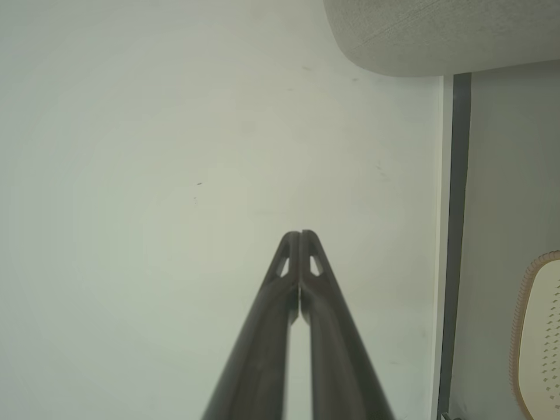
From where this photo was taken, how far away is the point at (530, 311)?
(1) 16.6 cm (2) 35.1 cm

2

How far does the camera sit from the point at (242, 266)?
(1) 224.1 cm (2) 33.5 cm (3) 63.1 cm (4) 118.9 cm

3

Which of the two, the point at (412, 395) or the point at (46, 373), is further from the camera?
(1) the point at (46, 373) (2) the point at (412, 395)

2

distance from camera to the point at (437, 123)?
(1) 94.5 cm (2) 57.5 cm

2

